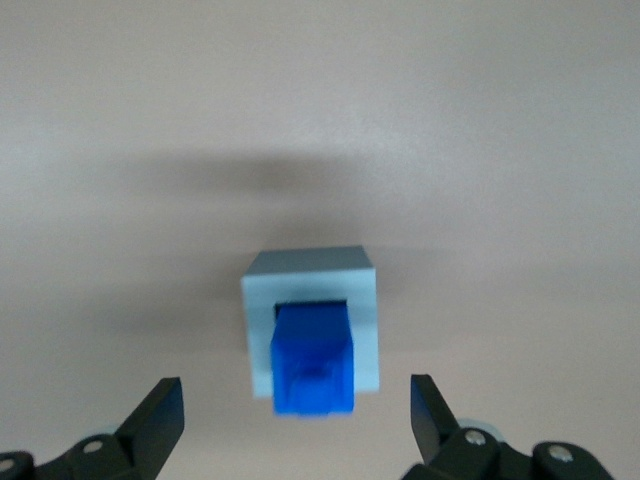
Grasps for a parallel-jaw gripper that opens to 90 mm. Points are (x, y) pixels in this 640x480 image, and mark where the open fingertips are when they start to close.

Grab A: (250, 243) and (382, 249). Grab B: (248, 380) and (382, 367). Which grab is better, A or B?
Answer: B

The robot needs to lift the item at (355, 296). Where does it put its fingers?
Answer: [[245, 355], [379, 359]]

